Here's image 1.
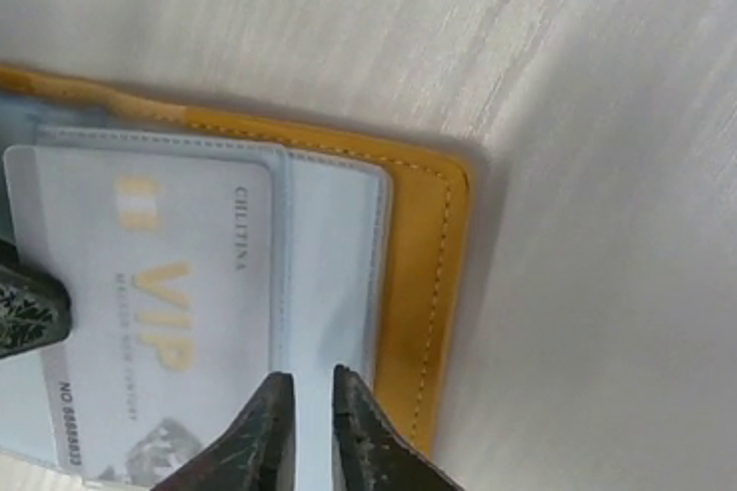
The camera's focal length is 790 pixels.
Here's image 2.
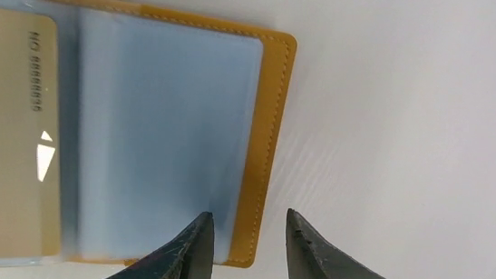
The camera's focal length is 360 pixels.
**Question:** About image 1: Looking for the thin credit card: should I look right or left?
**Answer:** left

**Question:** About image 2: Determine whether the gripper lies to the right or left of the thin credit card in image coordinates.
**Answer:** right

